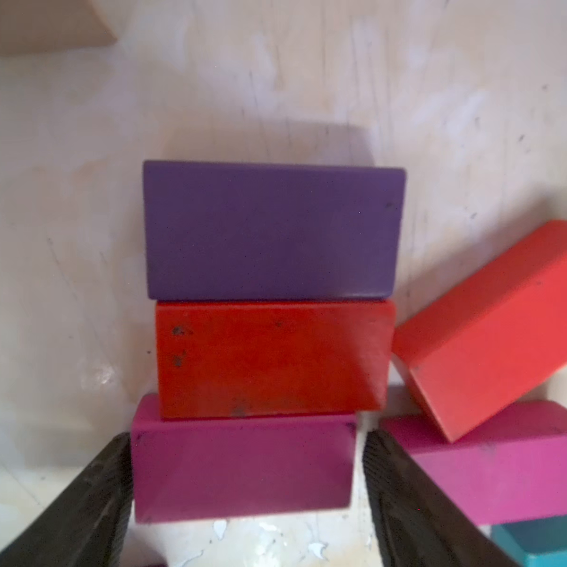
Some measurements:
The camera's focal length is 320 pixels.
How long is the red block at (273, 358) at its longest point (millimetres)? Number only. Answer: 59
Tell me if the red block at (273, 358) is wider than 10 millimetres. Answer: Yes
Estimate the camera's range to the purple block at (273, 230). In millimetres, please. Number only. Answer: 74
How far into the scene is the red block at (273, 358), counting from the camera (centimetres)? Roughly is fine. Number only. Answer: 8
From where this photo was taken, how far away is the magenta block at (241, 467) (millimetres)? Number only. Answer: 85
